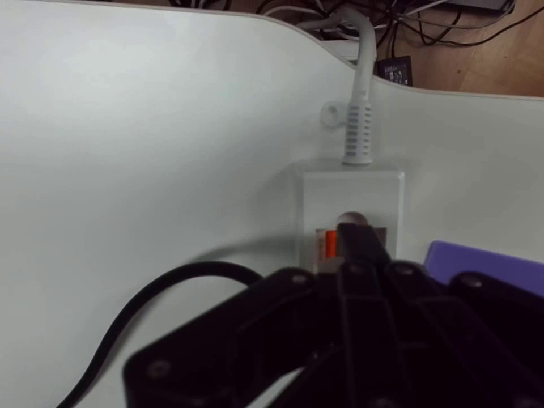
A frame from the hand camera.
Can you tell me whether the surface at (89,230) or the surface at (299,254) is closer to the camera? The surface at (299,254)
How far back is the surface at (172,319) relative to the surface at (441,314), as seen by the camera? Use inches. 6.1 inches
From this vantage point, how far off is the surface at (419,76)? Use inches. 35.0 inches
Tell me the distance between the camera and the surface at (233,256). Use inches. 9.4 inches
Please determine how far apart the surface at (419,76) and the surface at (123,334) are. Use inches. 32.8 inches
